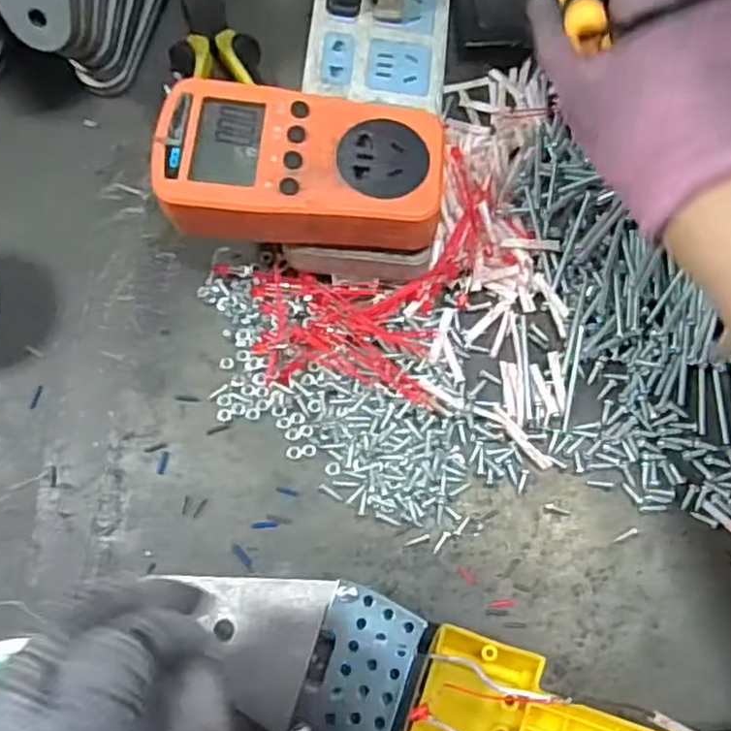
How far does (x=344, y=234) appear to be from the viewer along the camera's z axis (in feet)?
1.11

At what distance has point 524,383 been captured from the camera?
35.4 centimetres

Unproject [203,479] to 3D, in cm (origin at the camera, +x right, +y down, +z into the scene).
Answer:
(-7.8, 5.8, 35.6)

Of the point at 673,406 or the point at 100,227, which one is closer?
the point at 673,406

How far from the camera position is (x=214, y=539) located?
1.137 feet

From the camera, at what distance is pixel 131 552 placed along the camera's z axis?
1.138ft

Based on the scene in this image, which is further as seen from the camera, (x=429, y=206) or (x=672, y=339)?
(x=672, y=339)

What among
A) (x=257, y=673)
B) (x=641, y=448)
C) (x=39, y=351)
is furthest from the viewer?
(x=39, y=351)

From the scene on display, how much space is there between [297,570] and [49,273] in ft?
0.69

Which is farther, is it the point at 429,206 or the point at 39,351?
the point at 39,351

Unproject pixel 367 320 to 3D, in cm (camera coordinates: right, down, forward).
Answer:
(0.4, -2.3, 36.6)

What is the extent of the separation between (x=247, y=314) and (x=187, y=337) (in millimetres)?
34

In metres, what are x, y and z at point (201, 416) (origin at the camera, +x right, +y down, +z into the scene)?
(-0.081, 0.027, 0.366)

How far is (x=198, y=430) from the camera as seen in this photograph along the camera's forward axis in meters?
0.36

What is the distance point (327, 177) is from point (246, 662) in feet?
0.72

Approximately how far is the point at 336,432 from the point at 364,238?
98 millimetres

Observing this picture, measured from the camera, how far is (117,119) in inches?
16.75

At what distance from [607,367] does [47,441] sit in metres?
0.29

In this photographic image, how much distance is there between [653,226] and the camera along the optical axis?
263 mm

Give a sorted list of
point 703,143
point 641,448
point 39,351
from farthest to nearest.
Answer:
point 39,351
point 641,448
point 703,143

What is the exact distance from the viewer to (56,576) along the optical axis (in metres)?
0.35

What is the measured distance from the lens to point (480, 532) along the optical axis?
13.30 inches

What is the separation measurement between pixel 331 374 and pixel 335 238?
69mm
